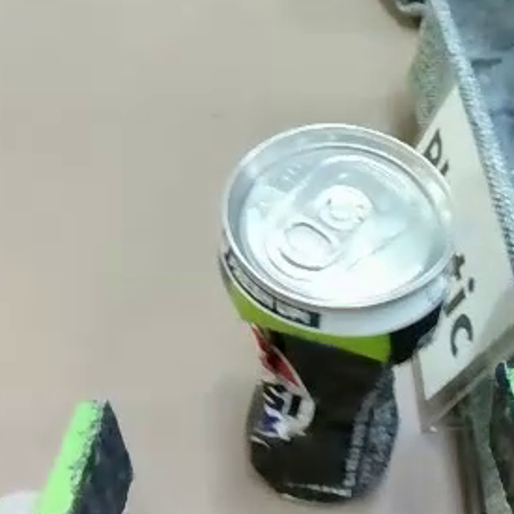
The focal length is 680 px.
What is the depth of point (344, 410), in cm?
18.3
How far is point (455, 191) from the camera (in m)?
0.249
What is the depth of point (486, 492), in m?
0.225
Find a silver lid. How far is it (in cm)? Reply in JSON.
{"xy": [335, 214], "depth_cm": 15.2}
